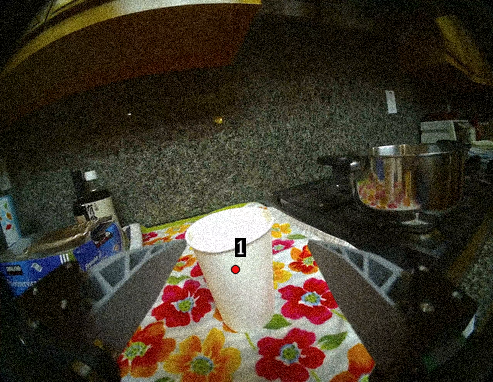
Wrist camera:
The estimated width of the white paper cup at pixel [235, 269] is 6.5 centimetres.
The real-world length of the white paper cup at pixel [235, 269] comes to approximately 12.3 centimetres.
